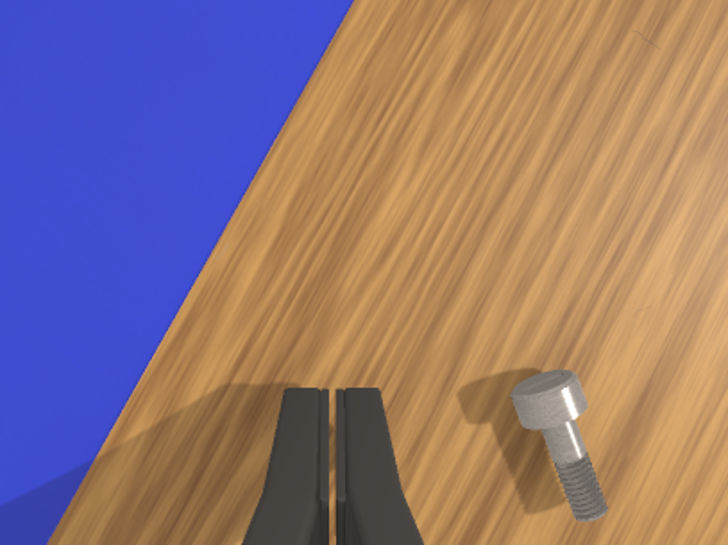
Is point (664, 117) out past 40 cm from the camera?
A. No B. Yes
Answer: A
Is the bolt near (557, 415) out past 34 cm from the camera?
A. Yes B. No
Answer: B
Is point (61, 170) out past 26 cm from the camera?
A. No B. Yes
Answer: A
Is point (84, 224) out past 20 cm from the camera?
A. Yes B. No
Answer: B
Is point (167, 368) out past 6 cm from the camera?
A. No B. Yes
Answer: B
